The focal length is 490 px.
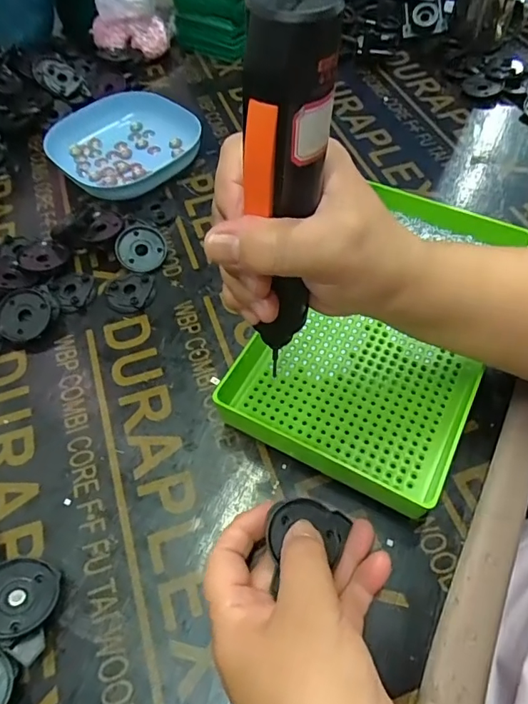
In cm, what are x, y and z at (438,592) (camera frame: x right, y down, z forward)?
(10.1, 13.9, 28.2)

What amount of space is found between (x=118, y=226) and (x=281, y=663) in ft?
1.183

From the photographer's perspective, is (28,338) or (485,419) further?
(28,338)

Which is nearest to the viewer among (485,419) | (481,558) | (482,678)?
(482,678)

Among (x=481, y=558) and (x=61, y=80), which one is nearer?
(x=481, y=558)

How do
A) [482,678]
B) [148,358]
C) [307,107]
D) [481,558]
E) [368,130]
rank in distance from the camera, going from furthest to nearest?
1. [368,130]
2. [148,358]
3. [481,558]
4. [482,678]
5. [307,107]

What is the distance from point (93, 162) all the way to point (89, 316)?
20.3cm

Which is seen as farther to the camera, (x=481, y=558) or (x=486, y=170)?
(x=486, y=170)

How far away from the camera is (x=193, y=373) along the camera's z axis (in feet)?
1.207

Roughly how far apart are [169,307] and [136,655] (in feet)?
0.807

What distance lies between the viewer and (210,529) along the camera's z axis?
12.06 inches

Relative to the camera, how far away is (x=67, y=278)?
16.48 inches

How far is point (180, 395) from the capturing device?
0.358 meters

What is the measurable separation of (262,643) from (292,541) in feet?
0.179

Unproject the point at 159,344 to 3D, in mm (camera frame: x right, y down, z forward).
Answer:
(-83, -6, 385)

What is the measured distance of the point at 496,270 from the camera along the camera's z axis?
263 mm

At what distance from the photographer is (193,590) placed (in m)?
0.288

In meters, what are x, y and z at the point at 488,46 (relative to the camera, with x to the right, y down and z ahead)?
(0.278, -0.378, 0.603)

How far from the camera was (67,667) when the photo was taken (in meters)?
0.268

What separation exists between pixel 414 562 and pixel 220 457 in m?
0.137

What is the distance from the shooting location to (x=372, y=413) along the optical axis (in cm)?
33.2

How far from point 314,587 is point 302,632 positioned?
0.072 feet

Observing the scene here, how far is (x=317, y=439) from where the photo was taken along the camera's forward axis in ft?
1.062
